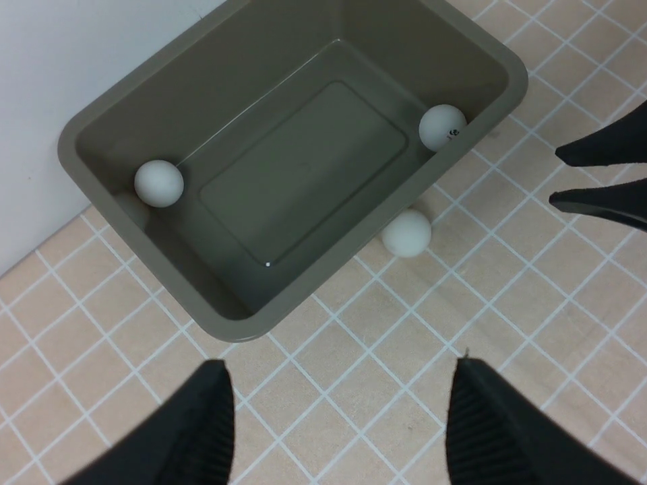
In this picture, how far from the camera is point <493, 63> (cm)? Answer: About 46.2 cm.
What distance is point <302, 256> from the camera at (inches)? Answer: About 19.5 in.
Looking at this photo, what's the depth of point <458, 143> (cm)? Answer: About 43.6 cm.
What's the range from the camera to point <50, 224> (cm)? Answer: About 51.0 cm.
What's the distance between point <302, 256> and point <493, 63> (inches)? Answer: About 8.2 in.
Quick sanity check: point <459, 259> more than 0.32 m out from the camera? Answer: Yes.
